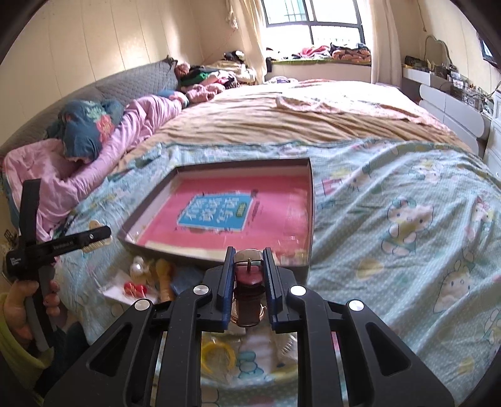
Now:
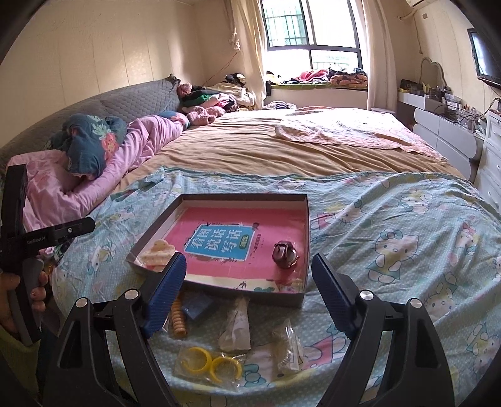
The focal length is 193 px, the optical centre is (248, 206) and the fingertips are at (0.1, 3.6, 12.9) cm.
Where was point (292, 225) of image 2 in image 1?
[294, 191]
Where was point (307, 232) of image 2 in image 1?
[310, 198]
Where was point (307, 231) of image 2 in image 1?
[311, 197]
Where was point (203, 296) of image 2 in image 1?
[192, 270]
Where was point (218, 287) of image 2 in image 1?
[211, 260]
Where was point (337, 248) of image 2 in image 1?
[345, 215]
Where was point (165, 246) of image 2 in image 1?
[158, 220]
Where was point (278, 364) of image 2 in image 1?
[278, 352]
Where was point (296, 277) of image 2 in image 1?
[300, 247]
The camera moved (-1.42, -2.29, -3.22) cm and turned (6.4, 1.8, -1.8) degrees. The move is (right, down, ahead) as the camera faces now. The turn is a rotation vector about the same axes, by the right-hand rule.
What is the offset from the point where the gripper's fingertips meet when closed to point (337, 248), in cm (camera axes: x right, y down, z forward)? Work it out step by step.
In image 1: (345, 215)
Lens distortion: small
Without the rotation = (345, 215) rotated by (-6.4, -1.8, 1.8) degrees = (338, 239)
Disparity in y = 239 − 248 = -9 px, too small to triangulate
Depth ≈ 27.9 cm
Right of the camera ≈ 14.2 cm
Down from the camera ≈ 6.8 cm
From the fingertips = (right, down, depth) − fingertips = (14.2, 6.8, 27.9) − (0.1, 3.6, 12.9) = (14.1, 3.2, 15.0) cm
Between the fingers? no
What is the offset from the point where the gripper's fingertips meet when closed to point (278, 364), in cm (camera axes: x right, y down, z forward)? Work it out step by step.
In image 1: (278, 352)
Lens distortion: too large to triangulate
Depth ≈ 15.8 cm
Right of the camera ≈ 3.3 cm
Down from the camera ≈ 17.6 cm
From the fingertips = (right, down, depth) − fingertips = (3.3, 17.6, 15.8) − (0.1, 3.6, 12.9) = (3.2, 14.0, 2.9) cm
Between the fingers? no
